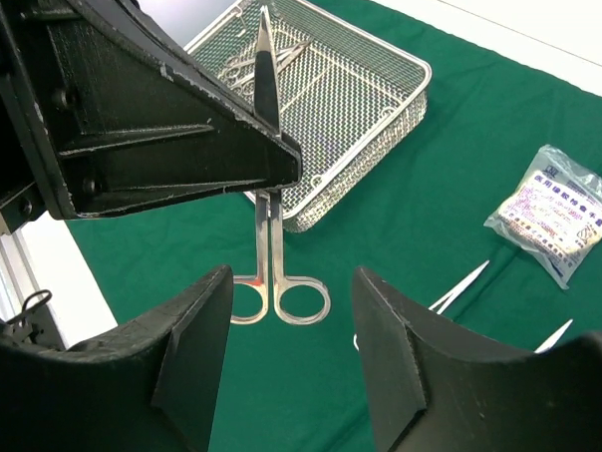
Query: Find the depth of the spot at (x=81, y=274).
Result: 0.566 m
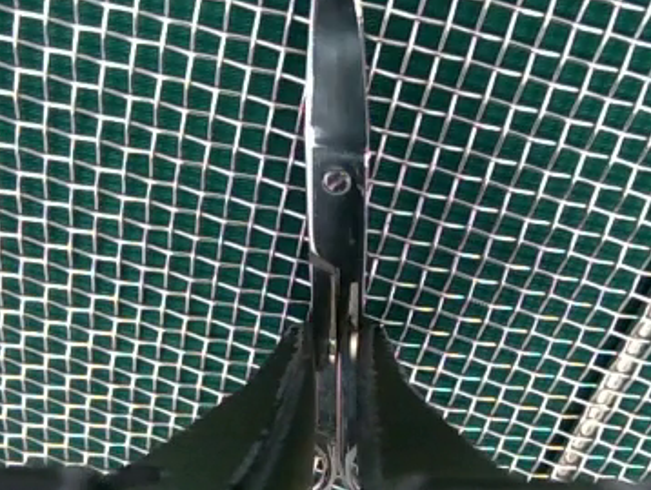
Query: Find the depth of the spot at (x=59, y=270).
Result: 0.156 m
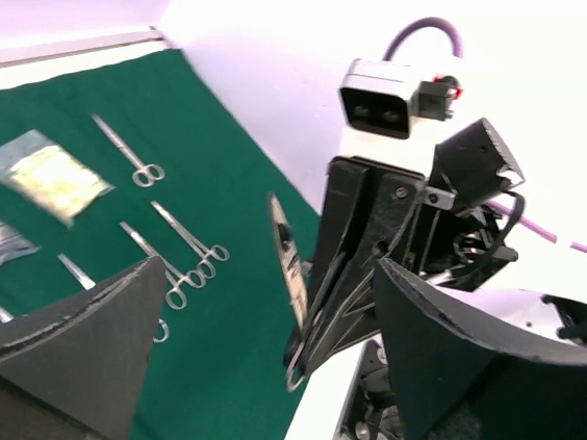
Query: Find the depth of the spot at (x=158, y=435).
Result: 0.442 m
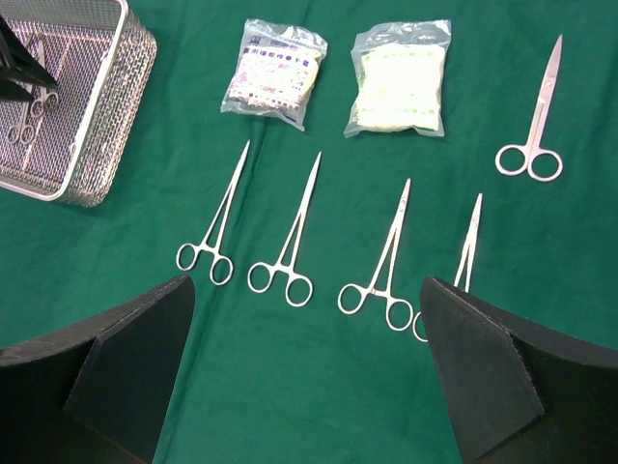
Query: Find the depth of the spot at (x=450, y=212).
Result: 0.346 m
